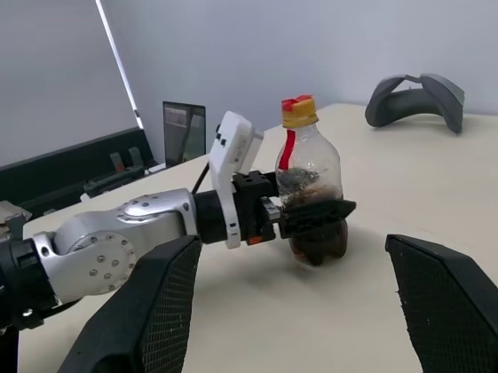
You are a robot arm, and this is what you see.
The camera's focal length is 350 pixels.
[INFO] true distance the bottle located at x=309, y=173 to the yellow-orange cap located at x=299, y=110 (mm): 54
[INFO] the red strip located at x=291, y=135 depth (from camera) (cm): 30
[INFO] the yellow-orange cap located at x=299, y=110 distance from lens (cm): 28
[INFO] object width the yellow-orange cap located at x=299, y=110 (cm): 3
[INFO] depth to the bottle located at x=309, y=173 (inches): 12
